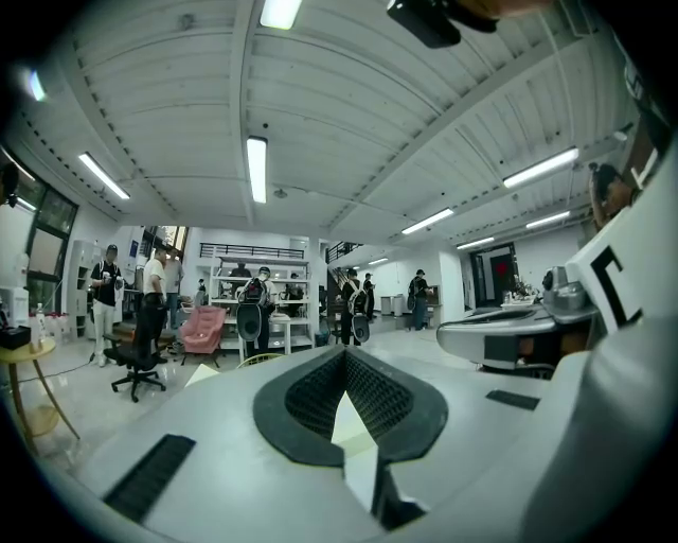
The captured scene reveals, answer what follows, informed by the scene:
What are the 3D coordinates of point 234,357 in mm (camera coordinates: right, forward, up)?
(-1853, 2196, -1523)

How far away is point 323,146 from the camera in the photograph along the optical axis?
64.24 inches

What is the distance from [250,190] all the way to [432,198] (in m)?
3.170

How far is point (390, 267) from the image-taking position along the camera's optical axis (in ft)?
19.322

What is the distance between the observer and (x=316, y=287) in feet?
11.478

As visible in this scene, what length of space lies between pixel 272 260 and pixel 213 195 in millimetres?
1665

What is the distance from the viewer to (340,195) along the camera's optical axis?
104.98 inches

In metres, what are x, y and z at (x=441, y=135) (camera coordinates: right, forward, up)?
(1.033, 1.225, 1.412)

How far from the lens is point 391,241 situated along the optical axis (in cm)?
466.0

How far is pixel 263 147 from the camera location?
1.204m

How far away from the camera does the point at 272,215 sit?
128.51 inches

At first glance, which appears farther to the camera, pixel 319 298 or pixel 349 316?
pixel 319 298

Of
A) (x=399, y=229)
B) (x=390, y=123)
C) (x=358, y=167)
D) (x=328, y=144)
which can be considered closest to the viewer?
(x=390, y=123)

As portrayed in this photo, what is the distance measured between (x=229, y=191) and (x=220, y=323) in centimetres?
223.8

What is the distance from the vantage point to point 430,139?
129.7 centimetres

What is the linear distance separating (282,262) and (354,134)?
2597mm

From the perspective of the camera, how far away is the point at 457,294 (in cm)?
460.4

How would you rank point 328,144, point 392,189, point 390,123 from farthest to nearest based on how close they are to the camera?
point 392,189 → point 328,144 → point 390,123

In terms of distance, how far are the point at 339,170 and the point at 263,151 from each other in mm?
1108

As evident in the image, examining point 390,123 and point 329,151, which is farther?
point 329,151

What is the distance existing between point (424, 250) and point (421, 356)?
348.8cm

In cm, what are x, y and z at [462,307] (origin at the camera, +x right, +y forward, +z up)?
(409.4, 466.1, -132.1)
